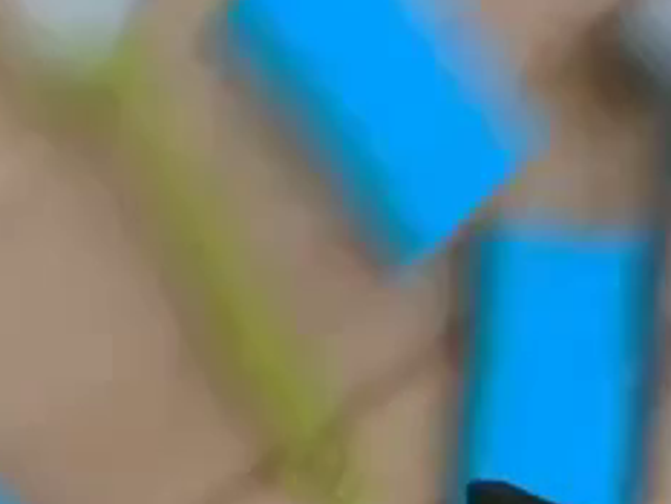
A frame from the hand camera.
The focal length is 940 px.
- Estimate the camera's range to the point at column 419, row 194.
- 32.2cm
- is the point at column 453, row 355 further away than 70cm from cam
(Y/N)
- N
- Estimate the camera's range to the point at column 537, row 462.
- 33.4cm
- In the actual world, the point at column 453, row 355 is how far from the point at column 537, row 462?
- 4.5cm
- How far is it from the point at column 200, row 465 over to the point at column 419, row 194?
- 11.4cm
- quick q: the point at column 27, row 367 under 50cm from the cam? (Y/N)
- Y
